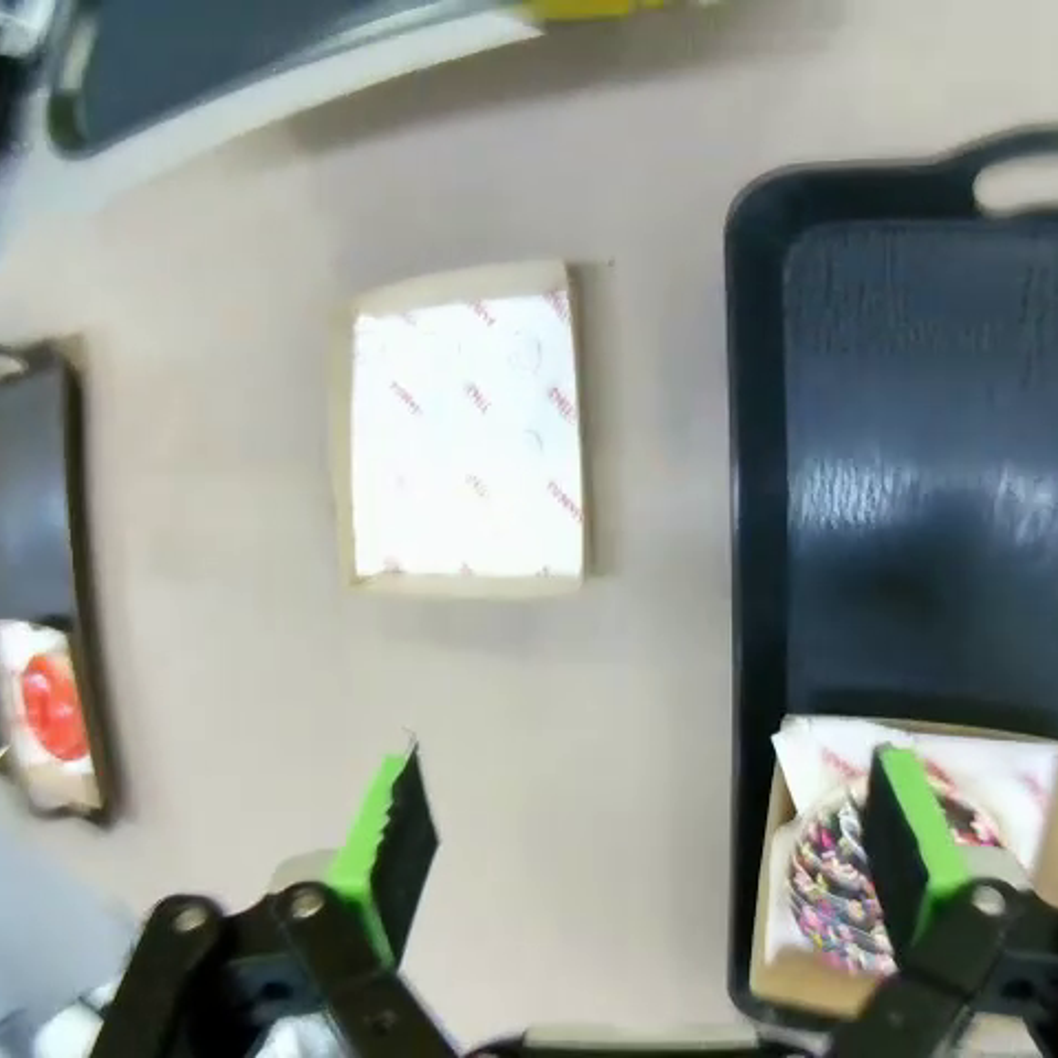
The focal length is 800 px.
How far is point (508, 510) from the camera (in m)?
0.379
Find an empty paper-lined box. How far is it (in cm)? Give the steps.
Location: (468, 430)
Opposite edges: (447, 271), (469, 596)
Span in the image = √((469 − 447)² + (596 − 271)²) = 326 px
Actual span ≈ 16.3 cm
Distance from the camera = focal length × actual span / span in the image = 800 × 16.3 / 326 = 40.0 cm
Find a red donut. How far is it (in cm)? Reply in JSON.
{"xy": [47, 706], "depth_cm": 50.9}
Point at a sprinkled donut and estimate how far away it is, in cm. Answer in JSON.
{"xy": [829, 876], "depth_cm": 30.6}
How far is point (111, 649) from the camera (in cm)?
51.4
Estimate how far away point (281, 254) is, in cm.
41.2
